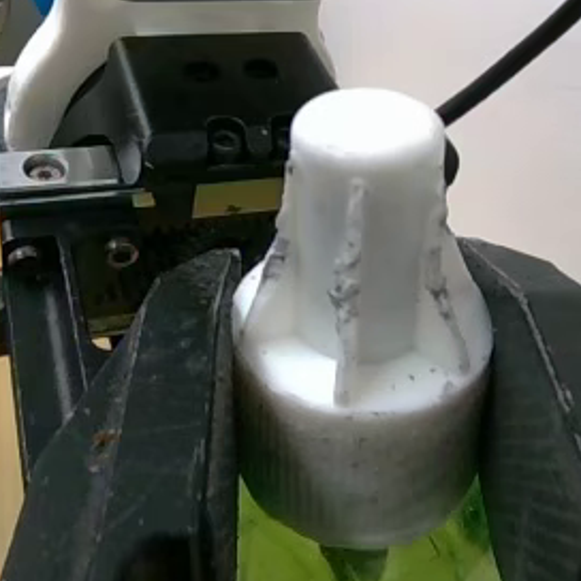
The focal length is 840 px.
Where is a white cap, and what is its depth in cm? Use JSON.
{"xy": [364, 334], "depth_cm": 7.4}
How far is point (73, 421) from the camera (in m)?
0.069
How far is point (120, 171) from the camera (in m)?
0.143
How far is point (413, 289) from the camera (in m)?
0.074
